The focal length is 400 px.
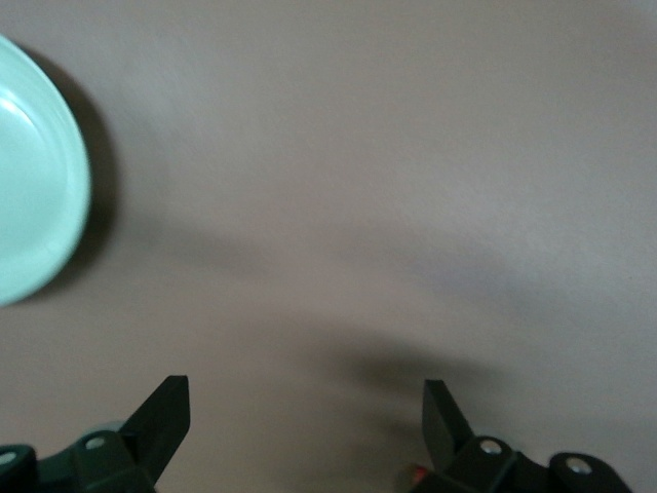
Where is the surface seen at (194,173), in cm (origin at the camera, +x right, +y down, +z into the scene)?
(-10.3, -5.8, 29.7)

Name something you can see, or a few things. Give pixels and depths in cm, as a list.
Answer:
- plate (31, 185): 28.9 cm

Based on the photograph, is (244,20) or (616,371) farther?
(616,371)

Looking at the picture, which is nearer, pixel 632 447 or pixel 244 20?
pixel 244 20

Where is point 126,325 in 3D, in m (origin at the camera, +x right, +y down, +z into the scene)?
(-0.163, 0.059, 0.315)

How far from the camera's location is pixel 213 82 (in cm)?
28.7

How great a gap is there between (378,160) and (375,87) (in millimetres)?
53

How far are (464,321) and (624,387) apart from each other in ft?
0.522

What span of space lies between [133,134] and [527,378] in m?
0.371

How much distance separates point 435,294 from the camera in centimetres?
32.1

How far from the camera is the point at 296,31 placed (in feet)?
0.928

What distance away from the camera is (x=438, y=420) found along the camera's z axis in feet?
0.414

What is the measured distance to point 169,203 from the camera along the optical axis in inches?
11.82

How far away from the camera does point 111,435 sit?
0.353 ft

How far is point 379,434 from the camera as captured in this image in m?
0.341

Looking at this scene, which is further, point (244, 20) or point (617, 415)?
point (617, 415)

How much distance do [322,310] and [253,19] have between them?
0.222 m

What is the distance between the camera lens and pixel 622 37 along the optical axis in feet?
0.955
